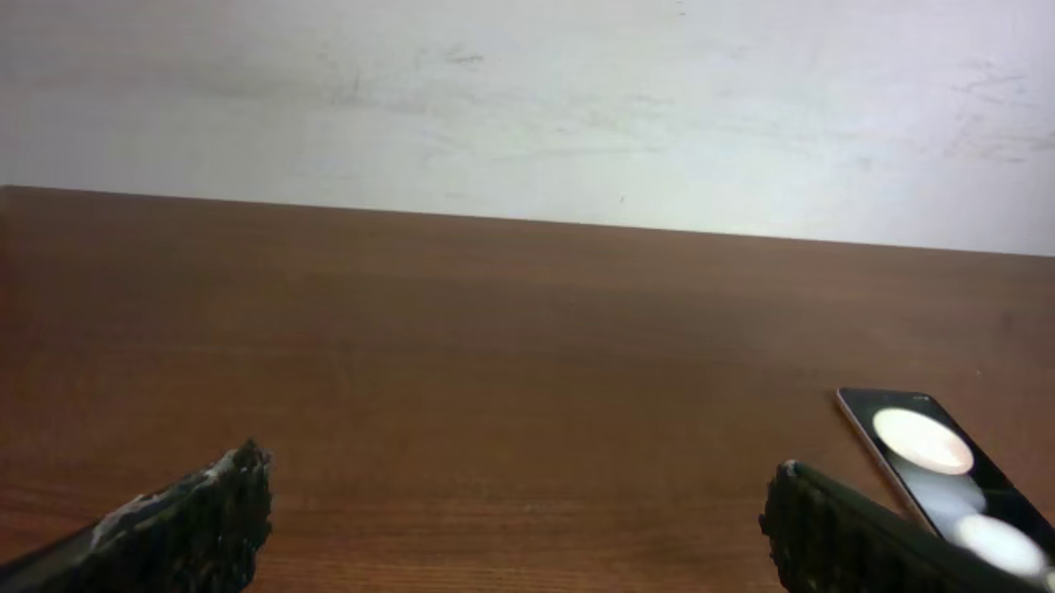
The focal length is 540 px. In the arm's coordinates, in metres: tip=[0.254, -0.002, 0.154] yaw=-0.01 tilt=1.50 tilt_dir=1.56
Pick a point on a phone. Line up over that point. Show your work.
Phone: pixel (965, 499)
Where the gripper would land: below the picture
Gap right in the picture ≈ 0.268 m
Gap up in the picture ≈ 0.145 m
Picture right, in the arm's axes = (cos(yaw), sin(yaw)) = (cos(-0.01), sin(-0.01)) = (1.000, -0.010)
Picture up, in the arm's axes = (-sin(yaw), cos(yaw)) = (0.010, 1.000)
Move = gap right × picture right + gap up × picture up = 0.268 × (1.000, -0.010) + 0.145 × (0.010, 1.000) = (0.269, 0.142) m
New position = tip + move = (0.254, -0.002) + (0.269, 0.142) = (0.523, 0.140) m
Distance to move = √(0.269² + 0.142²) = 0.304 m
Lined up before the move (within 0.02 m)? 0.304 ≥ 0.02, so no
